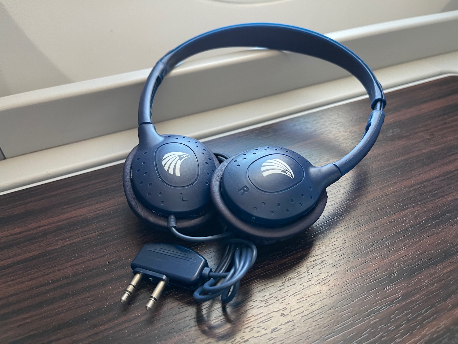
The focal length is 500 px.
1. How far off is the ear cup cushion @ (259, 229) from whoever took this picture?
0.274 meters
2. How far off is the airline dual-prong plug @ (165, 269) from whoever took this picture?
0.271 meters
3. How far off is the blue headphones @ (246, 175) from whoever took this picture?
0.281 meters
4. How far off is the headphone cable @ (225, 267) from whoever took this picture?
0.276 meters
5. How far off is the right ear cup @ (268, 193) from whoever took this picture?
0.275 meters
